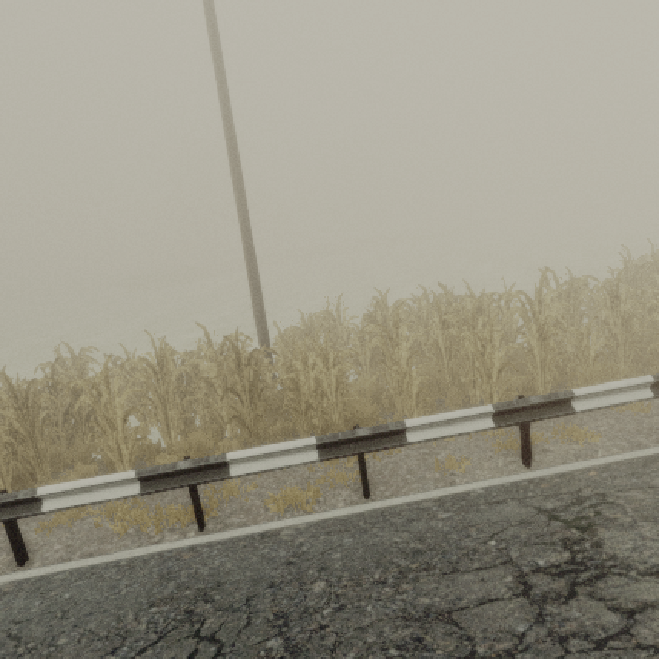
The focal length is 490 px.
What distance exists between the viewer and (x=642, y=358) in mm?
8894

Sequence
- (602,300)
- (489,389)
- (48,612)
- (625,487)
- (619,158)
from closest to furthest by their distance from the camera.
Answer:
(48,612)
(625,487)
(489,389)
(602,300)
(619,158)

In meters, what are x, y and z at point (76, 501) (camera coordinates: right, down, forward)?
(-2.73, 1.86, 5.20)

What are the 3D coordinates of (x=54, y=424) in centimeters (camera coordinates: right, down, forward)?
(-515, 180, 912)

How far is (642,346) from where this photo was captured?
8536 mm

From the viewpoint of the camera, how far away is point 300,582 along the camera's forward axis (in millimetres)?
4289

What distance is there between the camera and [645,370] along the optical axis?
871 centimetres

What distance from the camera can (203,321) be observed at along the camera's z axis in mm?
27386

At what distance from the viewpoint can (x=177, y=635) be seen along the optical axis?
12.7 ft

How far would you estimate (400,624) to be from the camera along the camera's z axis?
364cm

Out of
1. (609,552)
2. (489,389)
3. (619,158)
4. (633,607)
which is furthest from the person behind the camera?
(619,158)

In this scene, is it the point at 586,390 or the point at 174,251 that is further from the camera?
the point at 174,251

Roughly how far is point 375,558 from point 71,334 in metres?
31.0

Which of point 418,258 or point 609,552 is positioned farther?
point 418,258

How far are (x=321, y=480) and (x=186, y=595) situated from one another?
241 centimetres

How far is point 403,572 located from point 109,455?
5039mm

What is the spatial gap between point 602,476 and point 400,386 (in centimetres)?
351

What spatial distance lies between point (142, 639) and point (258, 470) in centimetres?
192

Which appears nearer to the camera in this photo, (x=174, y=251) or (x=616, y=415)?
(x=616, y=415)
